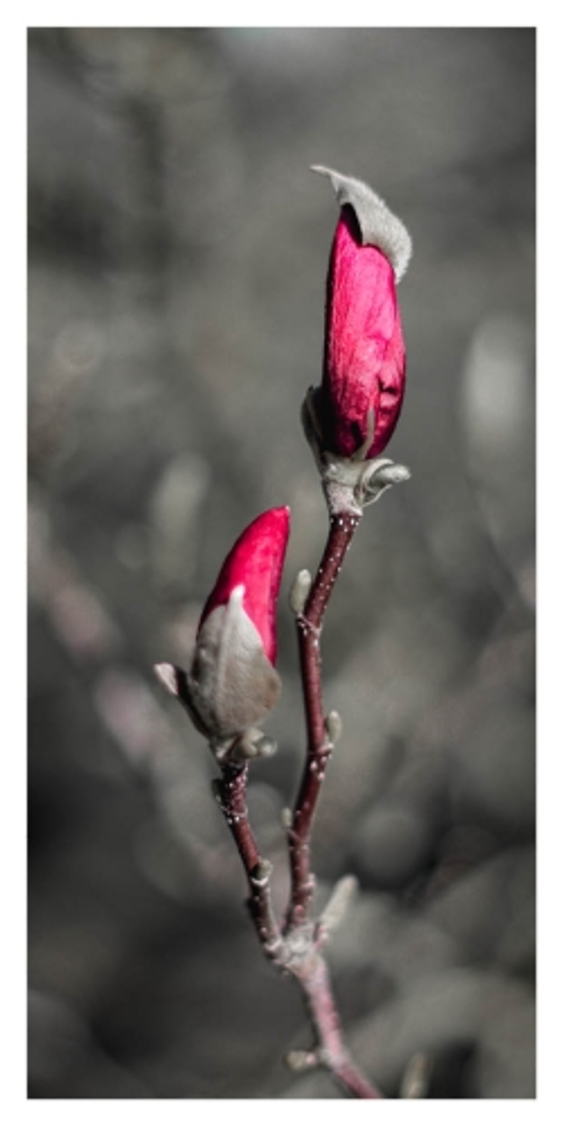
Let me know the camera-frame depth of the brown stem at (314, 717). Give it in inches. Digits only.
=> 11.3
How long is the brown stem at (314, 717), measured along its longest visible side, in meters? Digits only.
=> 0.071
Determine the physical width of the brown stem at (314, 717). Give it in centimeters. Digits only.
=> 0.3
